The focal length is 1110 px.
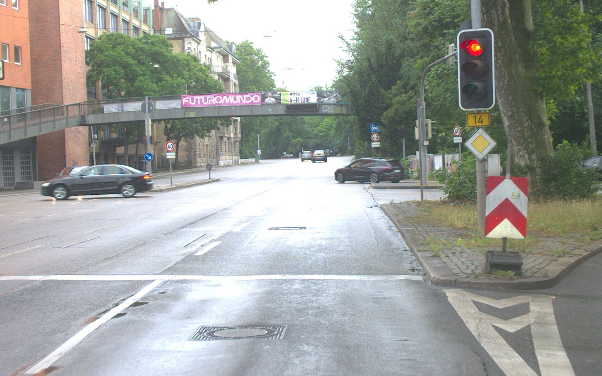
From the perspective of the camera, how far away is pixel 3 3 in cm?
7615

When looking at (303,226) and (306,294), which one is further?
(303,226)

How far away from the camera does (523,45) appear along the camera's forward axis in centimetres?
3109

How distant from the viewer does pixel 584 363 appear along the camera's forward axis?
338 inches

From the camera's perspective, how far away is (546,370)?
8458mm

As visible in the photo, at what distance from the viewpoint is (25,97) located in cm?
7924

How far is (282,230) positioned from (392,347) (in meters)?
14.0

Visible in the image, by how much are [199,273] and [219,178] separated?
56.4 meters

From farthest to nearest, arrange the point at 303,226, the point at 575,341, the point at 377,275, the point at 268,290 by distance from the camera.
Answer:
the point at 303,226 → the point at 377,275 → the point at 268,290 → the point at 575,341

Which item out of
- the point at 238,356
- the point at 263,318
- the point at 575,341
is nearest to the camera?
the point at 238,356

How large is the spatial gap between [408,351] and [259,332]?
4.70ft

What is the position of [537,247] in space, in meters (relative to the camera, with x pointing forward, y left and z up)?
(16.64, -3.55, -0.89)

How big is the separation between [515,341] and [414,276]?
15.4 ft

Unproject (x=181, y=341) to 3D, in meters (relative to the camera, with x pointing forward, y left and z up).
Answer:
(9.23, 1.00, -1.27)

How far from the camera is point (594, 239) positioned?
18.4 meters

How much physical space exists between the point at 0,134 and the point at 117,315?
59358 millimetres

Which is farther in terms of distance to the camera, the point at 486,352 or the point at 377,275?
the point at 377,275

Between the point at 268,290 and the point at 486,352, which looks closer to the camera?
the point at 486,352

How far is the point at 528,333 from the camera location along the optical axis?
9902mm

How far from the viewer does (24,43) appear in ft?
261

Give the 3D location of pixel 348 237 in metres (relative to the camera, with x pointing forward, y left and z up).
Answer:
(20.84, -0.89, -0.93)

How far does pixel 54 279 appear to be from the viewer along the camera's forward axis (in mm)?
13970

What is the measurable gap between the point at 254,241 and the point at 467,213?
6.67 m
